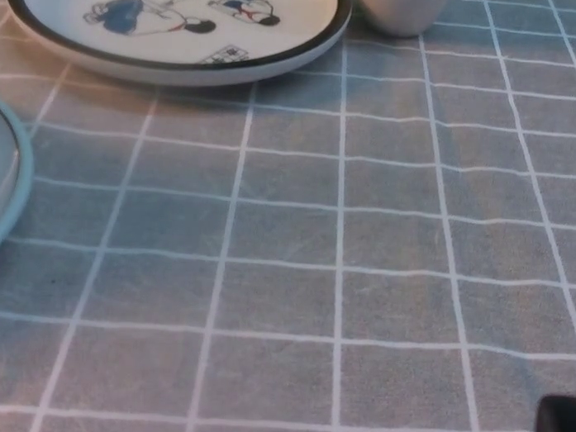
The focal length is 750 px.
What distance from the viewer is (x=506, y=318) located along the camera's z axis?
0.291 m

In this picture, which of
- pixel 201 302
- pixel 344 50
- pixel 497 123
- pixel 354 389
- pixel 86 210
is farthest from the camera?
pixel 344 50

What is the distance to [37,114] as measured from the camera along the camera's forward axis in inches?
14.95

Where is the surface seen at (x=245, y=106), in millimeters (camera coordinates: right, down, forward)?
(-21, -56, 396)

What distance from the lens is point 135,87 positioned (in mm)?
402

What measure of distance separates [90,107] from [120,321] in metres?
0.143

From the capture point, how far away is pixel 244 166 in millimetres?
358

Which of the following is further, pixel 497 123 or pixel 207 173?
pixel 497 123

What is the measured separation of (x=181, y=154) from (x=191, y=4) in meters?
0.142

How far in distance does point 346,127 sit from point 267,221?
85 mm

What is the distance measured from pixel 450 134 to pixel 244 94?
0.111 metres

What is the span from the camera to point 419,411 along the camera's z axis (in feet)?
0.840

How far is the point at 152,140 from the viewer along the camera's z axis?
1.211ft

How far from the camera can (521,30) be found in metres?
0.479

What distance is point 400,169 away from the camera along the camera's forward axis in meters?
0.362

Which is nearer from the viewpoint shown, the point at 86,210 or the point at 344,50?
the point at 86,210

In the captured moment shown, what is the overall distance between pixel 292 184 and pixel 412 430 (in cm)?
13.9

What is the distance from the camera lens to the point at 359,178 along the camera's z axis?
0.356 m

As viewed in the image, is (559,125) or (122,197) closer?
(122,197)

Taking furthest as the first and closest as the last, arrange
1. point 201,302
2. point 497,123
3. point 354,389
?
1. point 497,123
2. point 201,302
3. point 354,389

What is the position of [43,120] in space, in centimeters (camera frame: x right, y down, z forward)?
(-11.5, -4.5, 37.6)

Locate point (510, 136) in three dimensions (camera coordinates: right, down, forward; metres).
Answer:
(0.117, -0.042, 0.389)

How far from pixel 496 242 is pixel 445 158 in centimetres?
6.3
